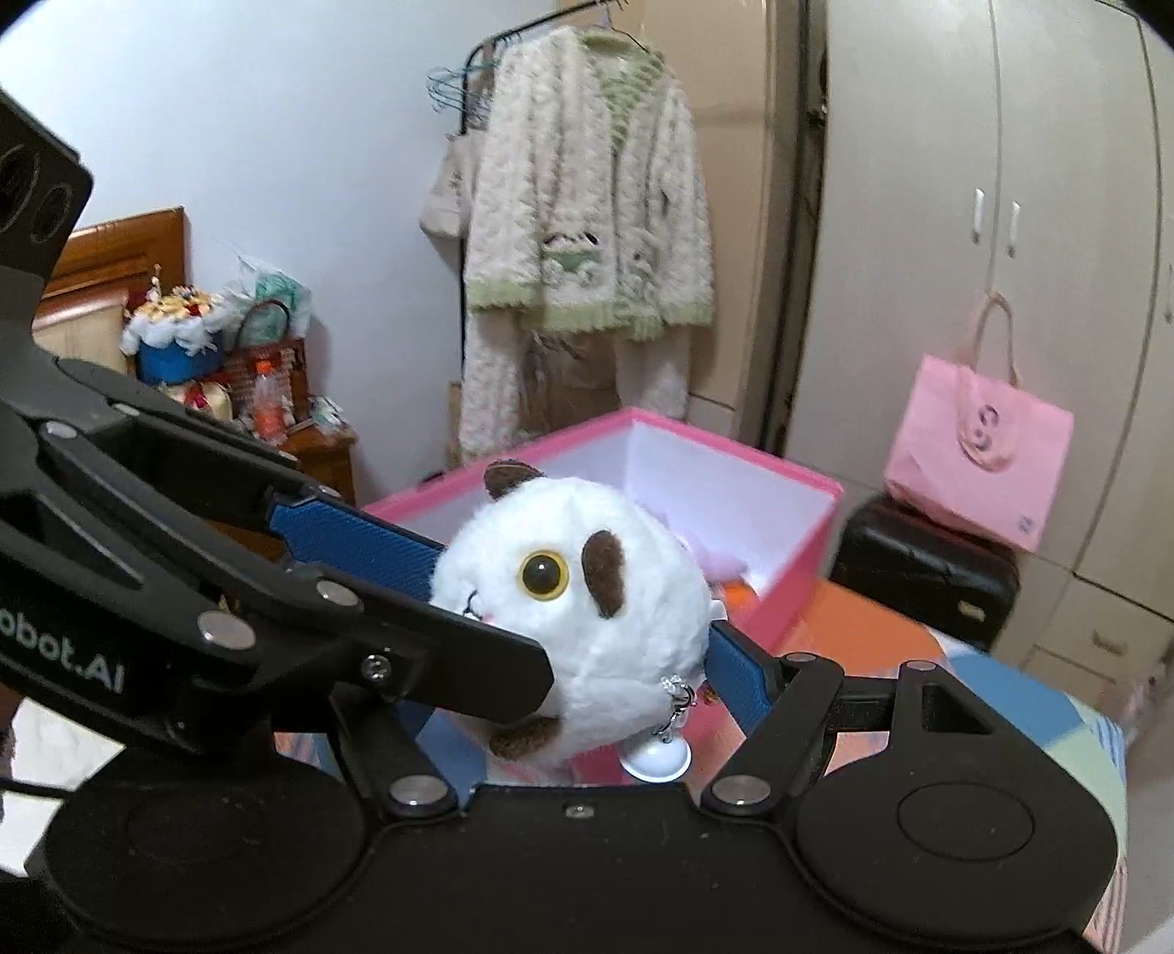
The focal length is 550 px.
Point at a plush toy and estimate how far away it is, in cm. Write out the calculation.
Position in the image: (564, 564)
Edge pixels: (528, 762), (604, 486)
Size in the image = √((604 − 528)² + (762 − 486)²) = 286 px
Actual size ≈ 6.7 cm
Distance = focal length × actual size ÷ size in the image = 550 × 6.7 ÷ 286 = 12.9 cm
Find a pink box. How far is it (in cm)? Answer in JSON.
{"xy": [743, 501], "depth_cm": 45.3}
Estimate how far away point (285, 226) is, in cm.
108.8
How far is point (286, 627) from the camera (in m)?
0.068
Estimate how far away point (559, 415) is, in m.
1.617
